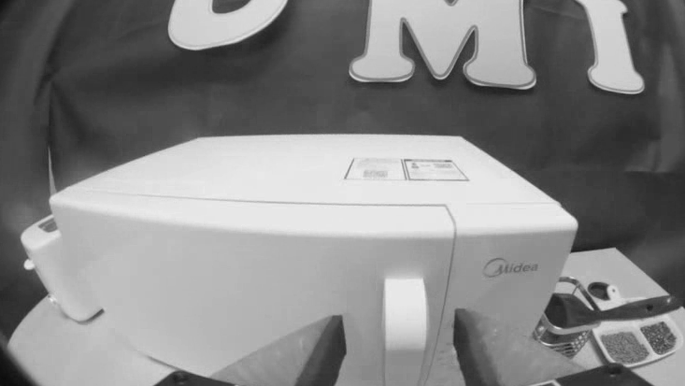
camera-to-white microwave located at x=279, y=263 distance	0.156 metres
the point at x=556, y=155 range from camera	0.472 metres
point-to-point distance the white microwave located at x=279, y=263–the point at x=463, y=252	0.098 metres
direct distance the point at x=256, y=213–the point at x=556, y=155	0.567 metres
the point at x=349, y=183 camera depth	0.202 metres
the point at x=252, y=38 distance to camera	0.487 metres
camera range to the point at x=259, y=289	0.165 metres
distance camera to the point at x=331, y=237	0.147 metres
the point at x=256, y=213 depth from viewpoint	0.159 metres
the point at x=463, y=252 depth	0.144 metres
